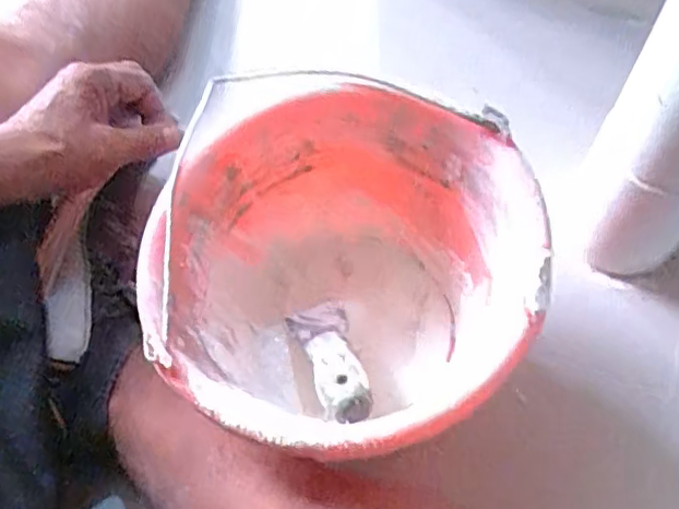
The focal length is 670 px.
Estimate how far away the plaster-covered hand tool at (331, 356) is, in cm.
44.8
